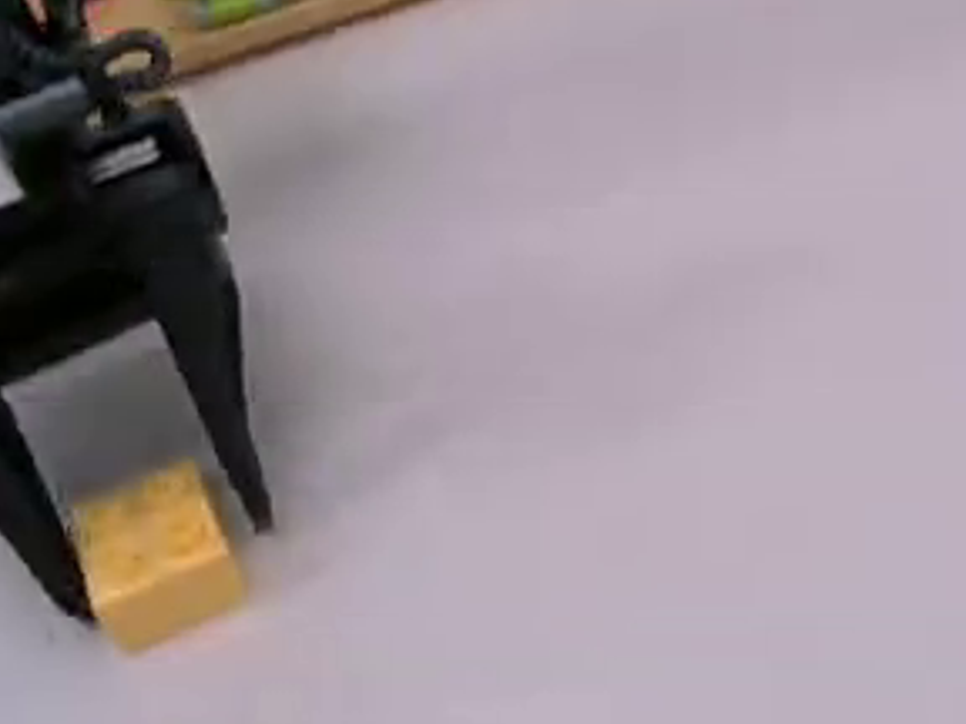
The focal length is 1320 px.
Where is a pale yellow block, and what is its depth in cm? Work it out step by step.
Pixel: (159, 564)
Opposite edges: (88, 586), (218, 532)
Size in the image = √((218 - 88)² + (586 - 532)²) = 141 px
Actual size ≈ 3.2 cm
Depth = focal length · actual size / size in the image = 1320 · 3.2 / 141 = 30.0 cm
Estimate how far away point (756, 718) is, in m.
0.275
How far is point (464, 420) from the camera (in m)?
0.353
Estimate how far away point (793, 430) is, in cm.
33.4
